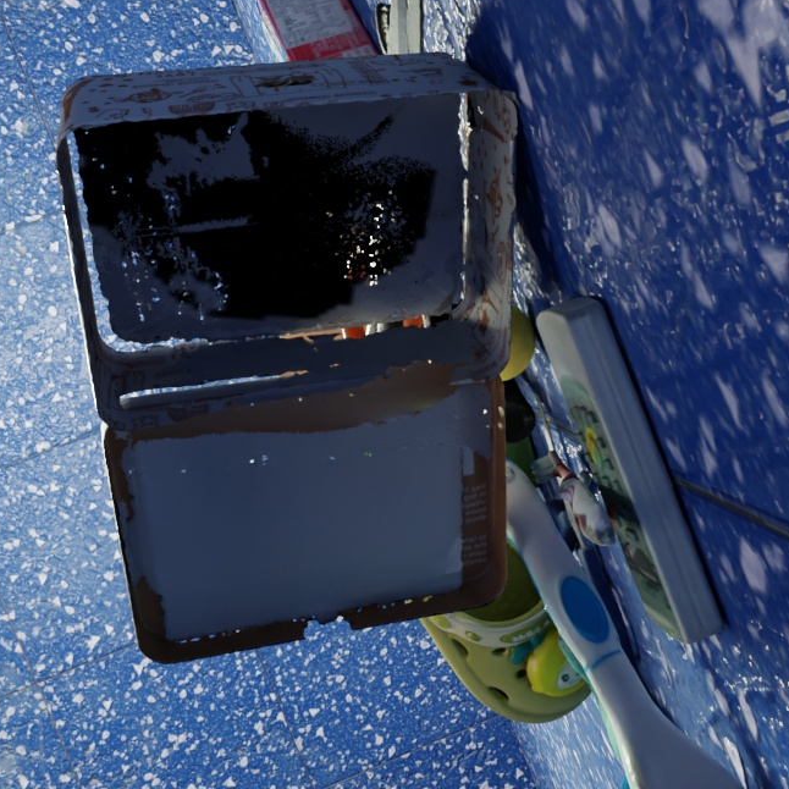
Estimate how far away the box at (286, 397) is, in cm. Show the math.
Opposite edges: (286, 62), (286, 640)
True size across the line of sight ≈ 25.3 cm
Size in the image = 640 − 62 = 578 px
Focal length ≈ 1120 px
Depth = focal length × true size ÷ size in the image = 1120 × 25.3 ÷ 578 = 49.0 cm
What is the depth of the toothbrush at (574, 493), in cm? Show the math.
Opposite edges: (546, 455), (611, 545)
True size across the line of sight ≈ 4.9 cm
Size in the image = √((611 − 546)² + (545 − 455)²) = 111 px
Depth = focal length × true size ÷ size in the image = 1120 × 4.9 ÷ 111 = 49.4 cm
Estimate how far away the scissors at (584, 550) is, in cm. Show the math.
Opposite edges: (552, 404), (624, 650)
True size across the line of sight ≈ 14.4 cm
Size in the image = √((624 − 552)² + (650 − 404)²) = 256 px
Depth = focal length × true size ÷ size in the image = 1120 × 14.4 ÷ 256 = 63.0 cm
